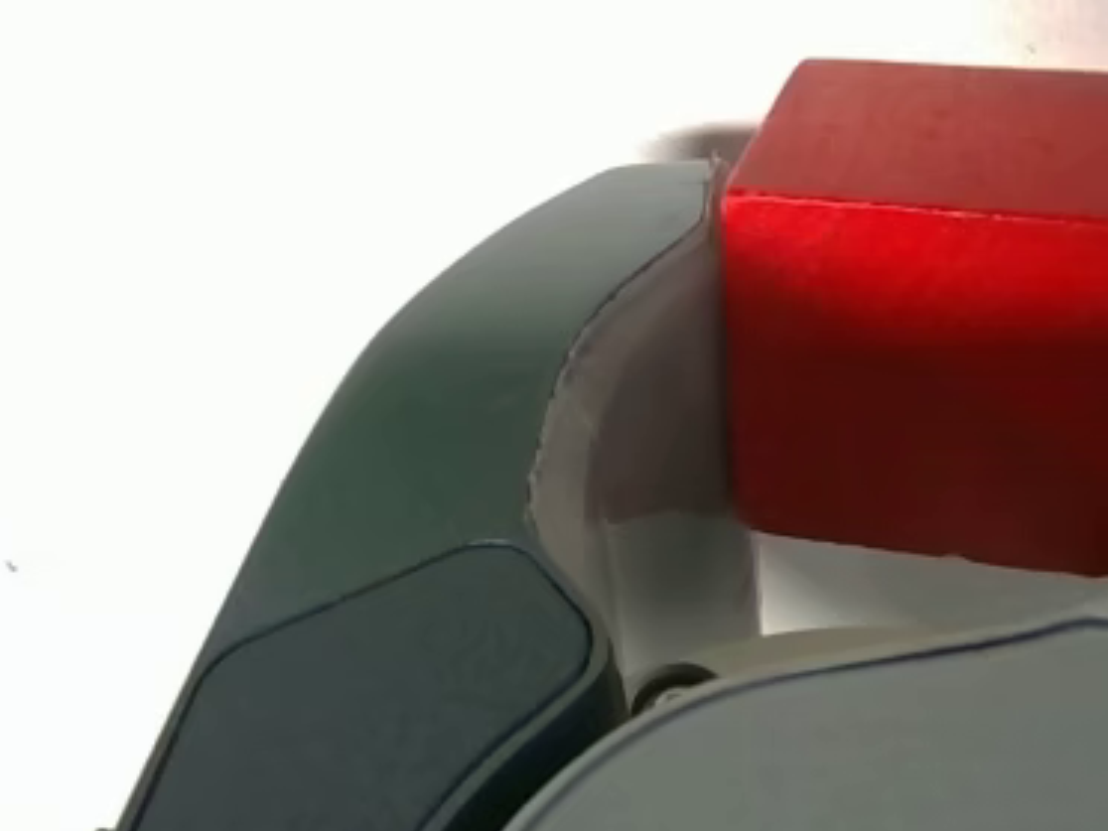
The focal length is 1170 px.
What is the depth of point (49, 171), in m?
0.178
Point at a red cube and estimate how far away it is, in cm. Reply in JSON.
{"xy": [948, 236], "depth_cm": 10.1}
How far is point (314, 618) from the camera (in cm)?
7.3
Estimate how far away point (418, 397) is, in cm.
8.9
